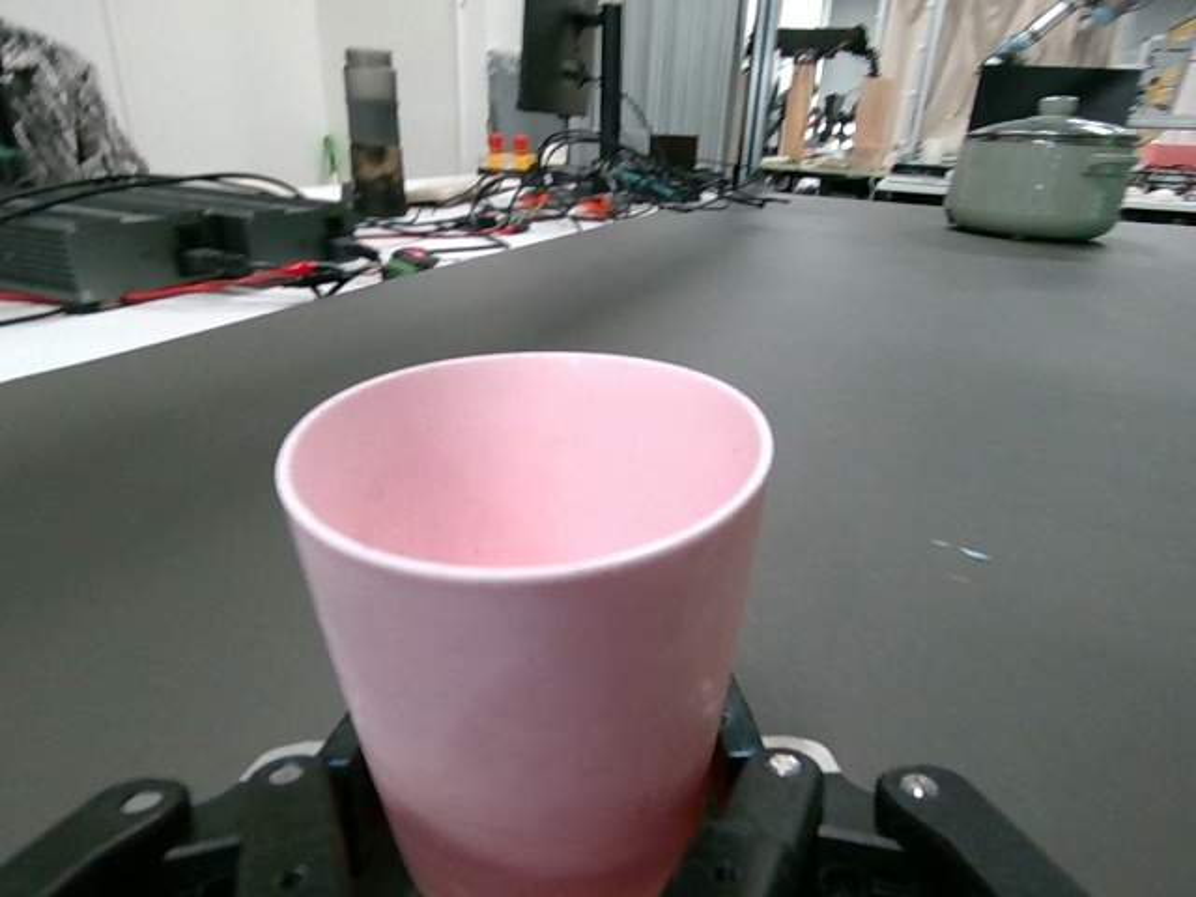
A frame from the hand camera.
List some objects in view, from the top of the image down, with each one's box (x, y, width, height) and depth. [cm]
- black monitor: [518, 0, 80, 118]; 123.1 cm
- camouflage jacket: [0, 19, 146, 168]; 141.0 cm
- dark water bottle: [344, 49, 63, 168]; 99.9 cm
- wooden block: [854, 77, 41, 78]; 286.6 cm
- green cooking pot: [946, 97, 192, 144]; 101.5 cm

